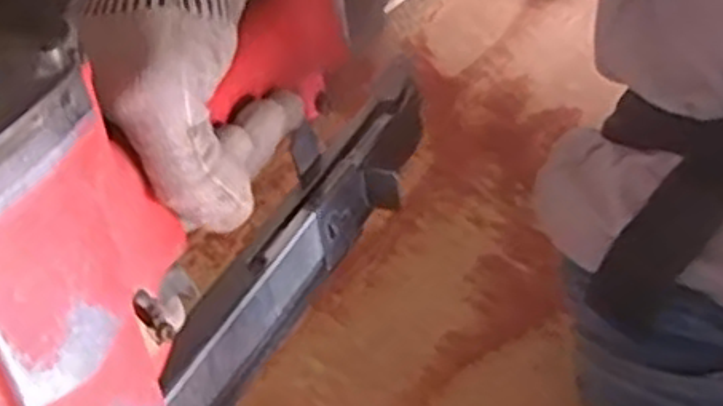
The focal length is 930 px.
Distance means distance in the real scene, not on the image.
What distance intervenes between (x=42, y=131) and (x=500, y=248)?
394 millimetres

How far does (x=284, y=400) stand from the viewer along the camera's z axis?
0.499 meters

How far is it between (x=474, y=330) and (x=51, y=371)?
32.7 cm

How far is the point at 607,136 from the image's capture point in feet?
1.529

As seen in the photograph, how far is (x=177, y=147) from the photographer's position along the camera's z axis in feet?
1.004

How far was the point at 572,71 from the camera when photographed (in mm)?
690

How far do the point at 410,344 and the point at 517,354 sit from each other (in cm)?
6.1

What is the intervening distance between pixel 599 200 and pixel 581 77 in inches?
10.20

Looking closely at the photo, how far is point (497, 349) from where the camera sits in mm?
546

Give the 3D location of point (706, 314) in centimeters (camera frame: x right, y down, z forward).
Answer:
(14.5, 4.8, 41.8)

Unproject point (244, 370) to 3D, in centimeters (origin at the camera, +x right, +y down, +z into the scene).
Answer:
(-5.7, 8.1, 44.9)

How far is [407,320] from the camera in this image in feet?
1.803

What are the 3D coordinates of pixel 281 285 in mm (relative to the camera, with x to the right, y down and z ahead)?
(-39, 40, 453)

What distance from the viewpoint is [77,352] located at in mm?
273

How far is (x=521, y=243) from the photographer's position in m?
0.593

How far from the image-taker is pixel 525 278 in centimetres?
57.9
